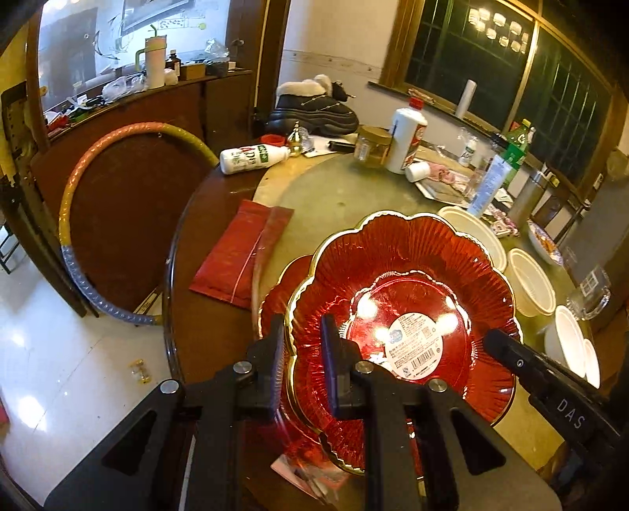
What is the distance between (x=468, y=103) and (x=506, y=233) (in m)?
1.285

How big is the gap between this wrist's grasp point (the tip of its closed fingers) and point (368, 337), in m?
0.043

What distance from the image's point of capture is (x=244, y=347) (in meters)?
0.241

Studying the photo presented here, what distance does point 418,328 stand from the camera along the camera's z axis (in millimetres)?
142

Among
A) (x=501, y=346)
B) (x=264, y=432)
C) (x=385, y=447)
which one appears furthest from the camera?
(x=264, y=432)

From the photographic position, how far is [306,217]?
373 mm

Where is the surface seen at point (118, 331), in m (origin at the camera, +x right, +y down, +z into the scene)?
(-0.875, 0.352, 0.870)

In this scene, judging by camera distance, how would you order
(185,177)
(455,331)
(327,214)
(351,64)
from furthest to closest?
(351,64) > (185,177) > (327,214) > (455,331)

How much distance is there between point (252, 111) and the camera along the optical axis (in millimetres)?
1362

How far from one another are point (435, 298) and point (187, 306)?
0.257 m

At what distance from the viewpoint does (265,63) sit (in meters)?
1.252

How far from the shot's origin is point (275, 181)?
45.5 centimetres

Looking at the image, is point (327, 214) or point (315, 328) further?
point (327, 214)

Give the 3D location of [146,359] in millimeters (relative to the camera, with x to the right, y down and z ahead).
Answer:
(-689, 450, 835)

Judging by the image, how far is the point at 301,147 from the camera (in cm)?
53.3

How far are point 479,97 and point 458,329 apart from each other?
1867 mm

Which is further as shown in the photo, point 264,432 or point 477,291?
point 264,432

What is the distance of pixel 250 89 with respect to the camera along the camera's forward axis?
1.240 meters

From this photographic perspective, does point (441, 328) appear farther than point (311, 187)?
No

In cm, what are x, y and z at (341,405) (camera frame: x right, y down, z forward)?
(1.2, 4.5, 6.4)

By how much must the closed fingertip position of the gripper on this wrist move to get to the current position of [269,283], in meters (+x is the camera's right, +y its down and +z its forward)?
(-0.040, -0.003, 0.155)

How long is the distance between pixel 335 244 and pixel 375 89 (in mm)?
1739

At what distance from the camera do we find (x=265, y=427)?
7.18 inches

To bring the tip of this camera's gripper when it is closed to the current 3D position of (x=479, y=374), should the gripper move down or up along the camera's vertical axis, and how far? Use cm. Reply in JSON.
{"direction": "down", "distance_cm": 4.7}

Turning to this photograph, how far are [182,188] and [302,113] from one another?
2.608 feet

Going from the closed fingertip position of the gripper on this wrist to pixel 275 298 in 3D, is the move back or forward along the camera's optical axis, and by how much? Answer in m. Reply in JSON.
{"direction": "forward", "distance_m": 0.061}
